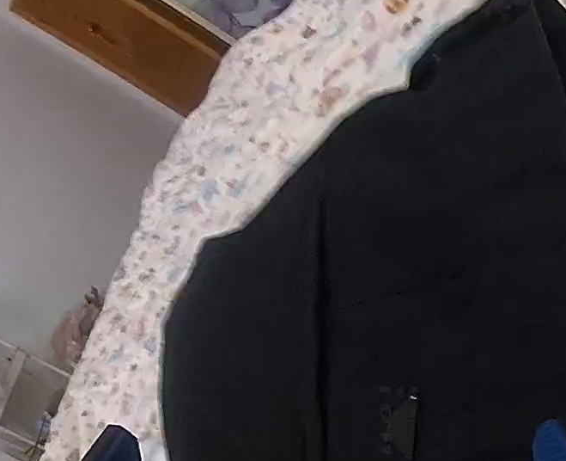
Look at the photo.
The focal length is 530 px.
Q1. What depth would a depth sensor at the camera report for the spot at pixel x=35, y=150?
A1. Close to 2.89 m.

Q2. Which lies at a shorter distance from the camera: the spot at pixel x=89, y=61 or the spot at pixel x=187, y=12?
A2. The spot at pixel x=187, y=12 is in front.

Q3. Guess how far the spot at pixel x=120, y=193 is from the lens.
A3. Looks like 3.11 m.

